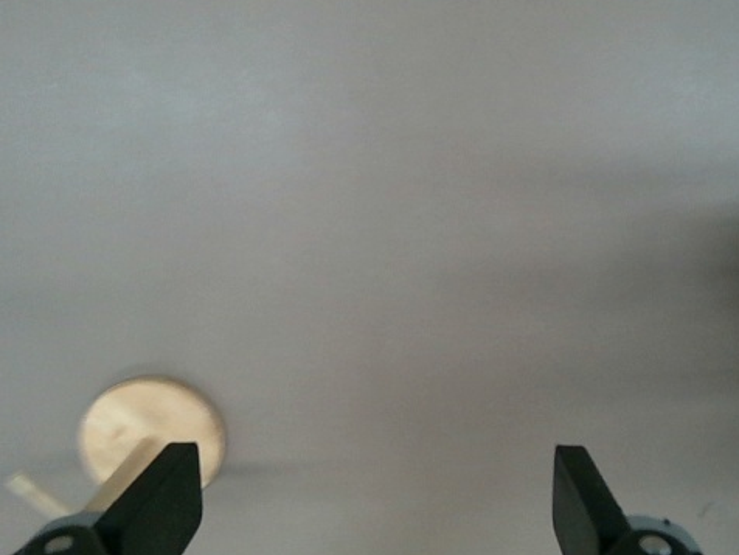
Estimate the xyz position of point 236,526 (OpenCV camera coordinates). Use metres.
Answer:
(-0.133, 0.252, 0.628)

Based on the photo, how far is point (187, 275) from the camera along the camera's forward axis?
56.7 centimetres

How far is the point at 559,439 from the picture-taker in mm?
589

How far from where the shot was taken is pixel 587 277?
54.9 cm

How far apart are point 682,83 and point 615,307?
8.27 inches

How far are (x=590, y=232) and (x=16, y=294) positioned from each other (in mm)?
534

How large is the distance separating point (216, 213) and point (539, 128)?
11.78 inches

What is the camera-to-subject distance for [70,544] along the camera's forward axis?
0.361 feet

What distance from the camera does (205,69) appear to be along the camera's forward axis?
0.523 metres

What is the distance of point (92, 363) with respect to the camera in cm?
59.3

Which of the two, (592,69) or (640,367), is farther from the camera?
(640,367)

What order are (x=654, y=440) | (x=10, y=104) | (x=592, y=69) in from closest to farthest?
(x=592, y=69), (x=10, y=104), (x=654, y=440)

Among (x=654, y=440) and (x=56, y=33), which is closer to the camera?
(x=56, y=33)

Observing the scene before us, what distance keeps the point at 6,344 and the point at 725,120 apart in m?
0.694

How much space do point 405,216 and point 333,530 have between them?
1.085 ft

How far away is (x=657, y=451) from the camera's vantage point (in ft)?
1.927

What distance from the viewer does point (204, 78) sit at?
0.524 meters

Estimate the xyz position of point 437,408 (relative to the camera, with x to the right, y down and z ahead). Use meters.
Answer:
(0.067, 0.127, 0.587)

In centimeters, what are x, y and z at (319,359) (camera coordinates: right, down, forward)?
(-4.7, 7.8, 58.1)

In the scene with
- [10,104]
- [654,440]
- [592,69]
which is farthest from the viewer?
[654,440]

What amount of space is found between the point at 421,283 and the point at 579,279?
0.148m

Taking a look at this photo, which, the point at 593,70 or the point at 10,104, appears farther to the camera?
the point at 10,104

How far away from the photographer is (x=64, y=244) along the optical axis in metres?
0.566
